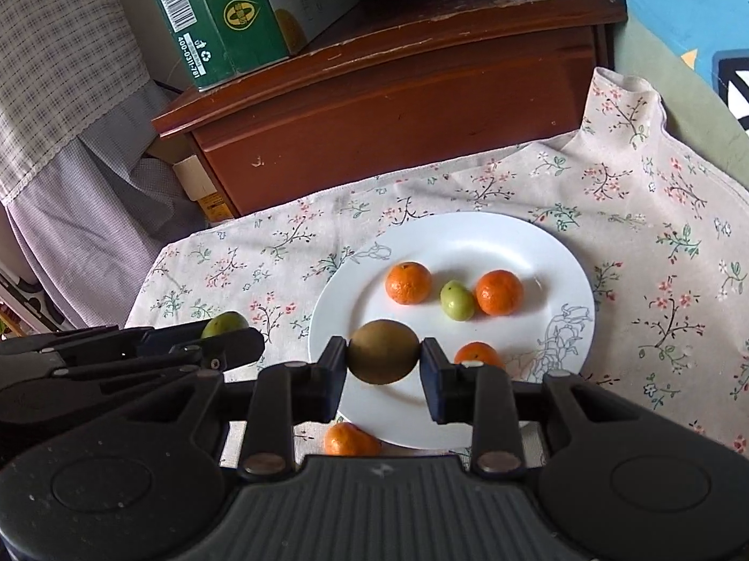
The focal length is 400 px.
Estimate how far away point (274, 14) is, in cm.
29.5
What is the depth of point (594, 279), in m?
0.27
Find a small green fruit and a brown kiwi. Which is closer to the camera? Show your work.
Small green fruit: at (456, 301), depth: about 26.7 cm
Brown kiwi: at (384, 359), depth: about 13.6 cm
Depths: 13.6 < 26.7
Answer: brown kiwi
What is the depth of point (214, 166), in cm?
42.5
